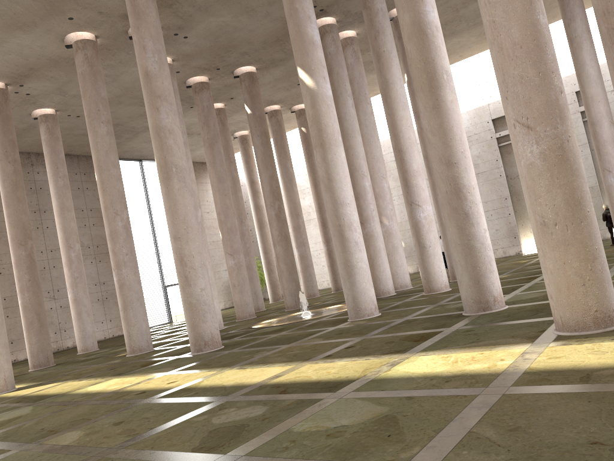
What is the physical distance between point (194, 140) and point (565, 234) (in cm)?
2769

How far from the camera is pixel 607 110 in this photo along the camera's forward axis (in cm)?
1904

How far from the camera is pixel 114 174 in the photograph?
17051mm

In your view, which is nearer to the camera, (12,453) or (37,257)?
(12,453)

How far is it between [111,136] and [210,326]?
774 centimetres

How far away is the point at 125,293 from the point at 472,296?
35.9 ft

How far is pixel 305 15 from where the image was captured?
46.2 ft

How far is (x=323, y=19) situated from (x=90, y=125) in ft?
30.6

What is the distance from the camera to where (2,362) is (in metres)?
13.6

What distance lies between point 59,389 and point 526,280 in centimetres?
1218

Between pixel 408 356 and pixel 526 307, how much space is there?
3.53m

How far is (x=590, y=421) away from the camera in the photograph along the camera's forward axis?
3.93 meters

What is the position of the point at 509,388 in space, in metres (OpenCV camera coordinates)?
(1.96, 1.52, 5.15)

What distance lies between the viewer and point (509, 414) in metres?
4.42

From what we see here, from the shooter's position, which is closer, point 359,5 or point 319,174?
point 319,174

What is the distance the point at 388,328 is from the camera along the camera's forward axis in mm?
10885

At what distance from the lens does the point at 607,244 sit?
73.3 ft

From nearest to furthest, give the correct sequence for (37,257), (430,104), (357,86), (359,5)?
(430,104)
(359,5)
(357,86)
(37,257)

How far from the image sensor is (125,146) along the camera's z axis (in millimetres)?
30512

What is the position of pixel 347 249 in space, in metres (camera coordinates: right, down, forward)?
(1.04, 0.48, 13.62)

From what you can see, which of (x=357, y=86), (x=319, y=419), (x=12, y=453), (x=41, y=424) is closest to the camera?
(x=319, y=419)

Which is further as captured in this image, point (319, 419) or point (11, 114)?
point (11, 114)

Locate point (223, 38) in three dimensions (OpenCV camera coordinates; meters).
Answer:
(-3.10, -7.10, 19.72)
